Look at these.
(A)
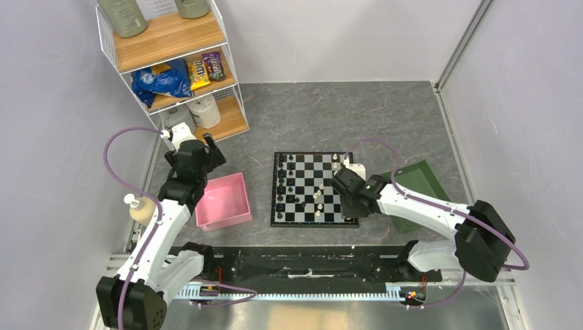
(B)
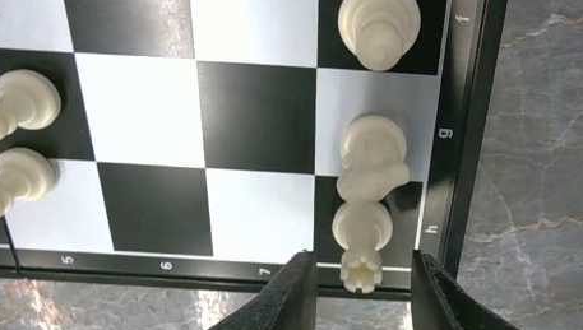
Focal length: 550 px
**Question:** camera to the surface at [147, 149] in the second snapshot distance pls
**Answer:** 16.3 cm

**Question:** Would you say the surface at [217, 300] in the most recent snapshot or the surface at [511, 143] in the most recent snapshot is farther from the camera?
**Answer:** the surface at [217, 300] in the most recent snapshot

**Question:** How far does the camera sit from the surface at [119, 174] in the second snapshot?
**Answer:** 16.8 cm

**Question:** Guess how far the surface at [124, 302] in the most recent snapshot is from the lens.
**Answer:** 21.2 cm

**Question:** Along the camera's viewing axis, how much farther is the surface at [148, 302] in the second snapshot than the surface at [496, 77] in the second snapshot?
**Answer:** 5.4 cm

